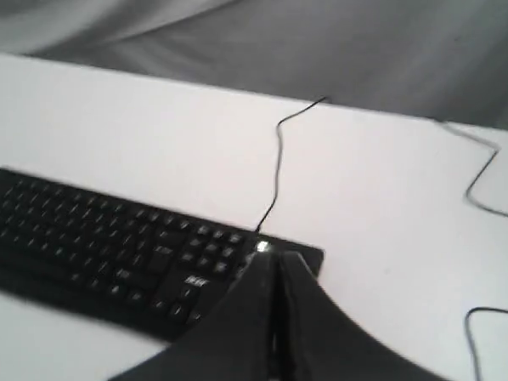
<question>How far must the fingertips go to be at the keyboard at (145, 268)? Measure in centimeters.</question>
<answer>~33.8 cm</answer>
